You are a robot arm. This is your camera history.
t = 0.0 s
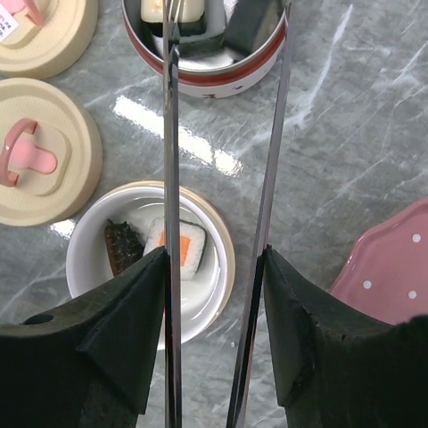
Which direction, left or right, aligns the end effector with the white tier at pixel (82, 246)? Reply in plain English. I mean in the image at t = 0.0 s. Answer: To line up with the white tier at pixel (82, 246), the gripper must shift left.
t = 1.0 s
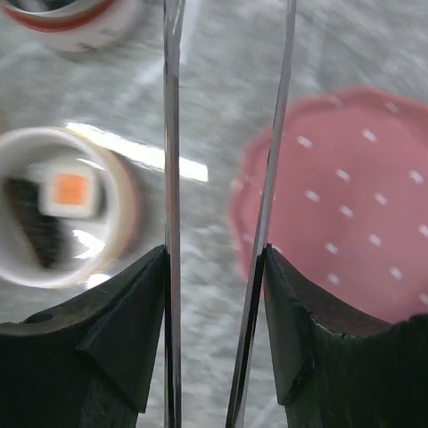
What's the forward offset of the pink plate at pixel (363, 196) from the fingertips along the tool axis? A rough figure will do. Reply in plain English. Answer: In the pointing direction, the distance still to close between the jaws and the pink plate at pixel (363, 196) is 11cm.
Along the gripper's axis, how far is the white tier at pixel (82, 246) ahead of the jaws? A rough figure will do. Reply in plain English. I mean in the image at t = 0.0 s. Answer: Counting only the direction the gripper points, the white tier at pixel (82, 246) is ahead of the jaw tips by 5cm.
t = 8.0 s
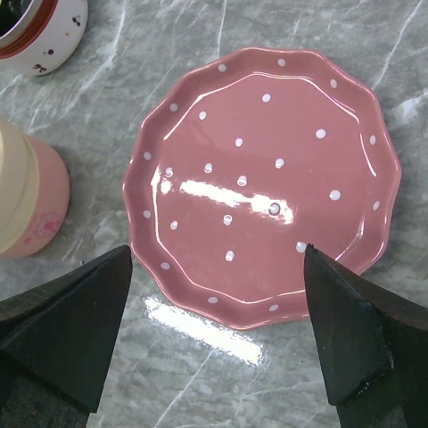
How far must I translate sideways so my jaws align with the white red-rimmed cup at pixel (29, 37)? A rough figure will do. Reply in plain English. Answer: Lining my fingers up with the white red-rimmed cup at pixel (29, 37) takes a sideways move of 17cm to the left.
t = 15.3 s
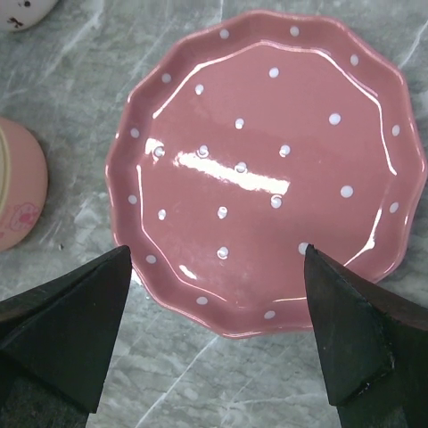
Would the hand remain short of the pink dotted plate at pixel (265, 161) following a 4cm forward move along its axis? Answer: yes
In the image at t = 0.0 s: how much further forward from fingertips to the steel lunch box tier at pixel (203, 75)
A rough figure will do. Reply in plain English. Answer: The forward offset of the steel lunch box tier at pixel (203, 75) from the gripper's fingertips along the gripper's pointing direction is 13cm.
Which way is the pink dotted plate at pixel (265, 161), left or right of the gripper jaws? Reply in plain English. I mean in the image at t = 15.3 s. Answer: Measured against the claw, the pink dotted plate at pixel (265, 161) lies right.
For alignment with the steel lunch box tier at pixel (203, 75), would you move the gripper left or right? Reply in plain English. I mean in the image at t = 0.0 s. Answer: To center on the steel lunch box tier at pixel (203, 75), the arm must translate left.
